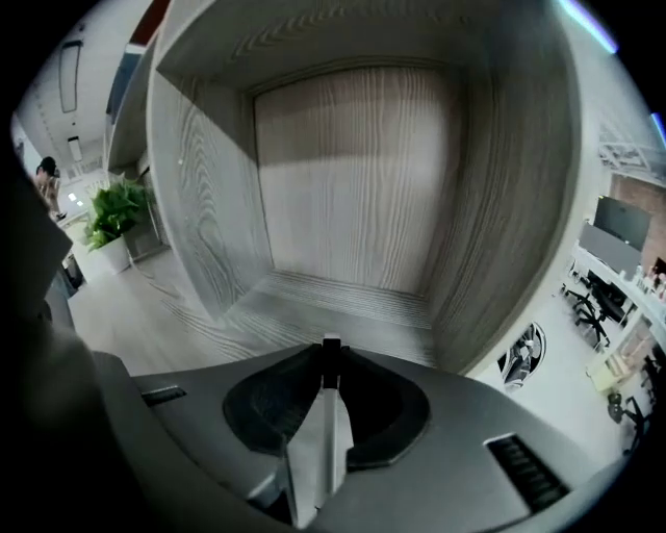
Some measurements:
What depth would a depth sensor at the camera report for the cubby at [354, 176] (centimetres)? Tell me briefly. Roughly 15.6 centimeters from the viewpoint.
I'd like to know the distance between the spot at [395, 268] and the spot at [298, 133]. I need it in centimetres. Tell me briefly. Looks like 20.1 centimeters.
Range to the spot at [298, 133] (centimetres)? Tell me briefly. Estimated at 14.8 centimeters.
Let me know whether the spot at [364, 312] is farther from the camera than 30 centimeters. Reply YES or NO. NO
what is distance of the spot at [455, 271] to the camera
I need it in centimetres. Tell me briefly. About 11.7 centimeters.
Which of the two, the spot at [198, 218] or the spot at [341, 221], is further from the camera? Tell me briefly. The spot at [341, 221].
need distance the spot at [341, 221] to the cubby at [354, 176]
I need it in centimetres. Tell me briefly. Somewhere around 5.4 centimeters.
